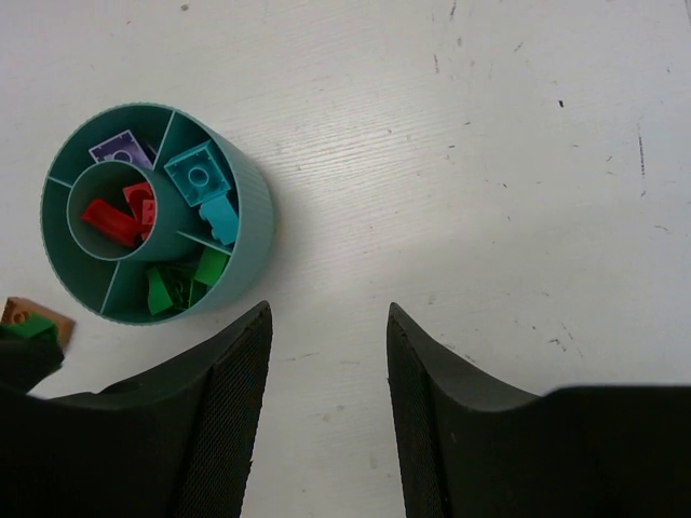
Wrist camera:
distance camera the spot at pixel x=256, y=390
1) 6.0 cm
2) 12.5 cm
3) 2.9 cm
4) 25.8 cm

2)

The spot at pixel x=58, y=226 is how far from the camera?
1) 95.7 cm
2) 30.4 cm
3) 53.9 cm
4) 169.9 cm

2)

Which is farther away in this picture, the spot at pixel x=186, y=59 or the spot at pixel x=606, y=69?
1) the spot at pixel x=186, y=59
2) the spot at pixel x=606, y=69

1)

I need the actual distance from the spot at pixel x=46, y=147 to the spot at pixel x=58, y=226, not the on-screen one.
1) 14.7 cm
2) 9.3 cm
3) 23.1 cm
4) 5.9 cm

1)

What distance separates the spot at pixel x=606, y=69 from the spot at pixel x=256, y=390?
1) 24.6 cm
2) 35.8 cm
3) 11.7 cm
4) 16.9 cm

2)

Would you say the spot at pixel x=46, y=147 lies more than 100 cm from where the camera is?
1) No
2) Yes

1)

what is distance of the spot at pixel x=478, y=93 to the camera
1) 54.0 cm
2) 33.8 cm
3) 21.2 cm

2)

